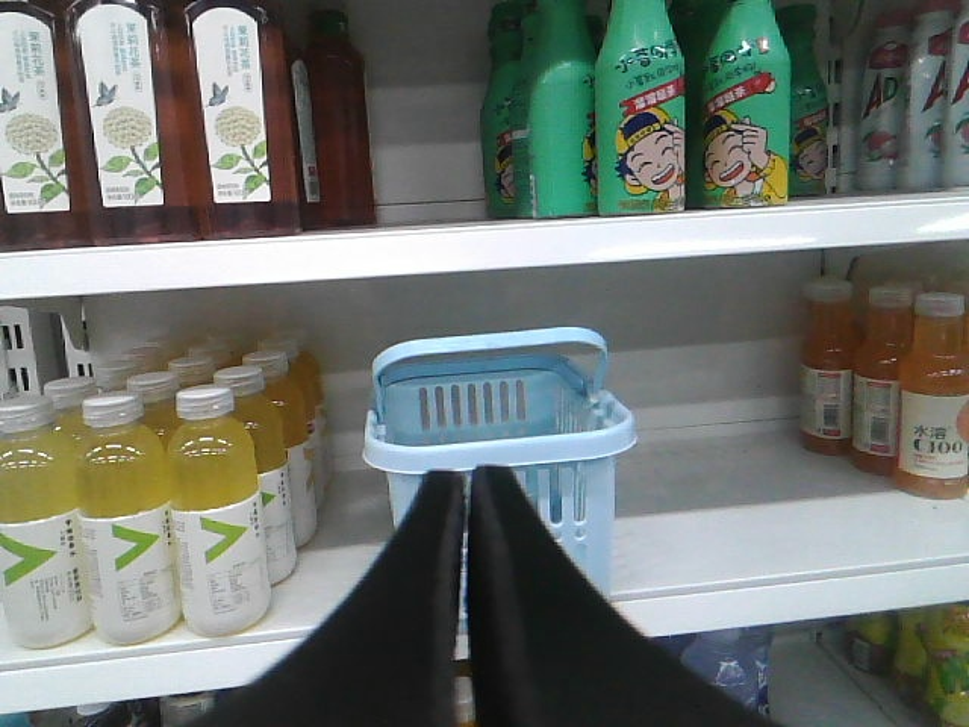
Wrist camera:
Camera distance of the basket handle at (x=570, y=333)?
21.0 inches
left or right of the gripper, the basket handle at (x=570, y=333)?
right
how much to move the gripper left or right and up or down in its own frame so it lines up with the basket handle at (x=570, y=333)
right: 3.2 inches, down: 4.9 inches
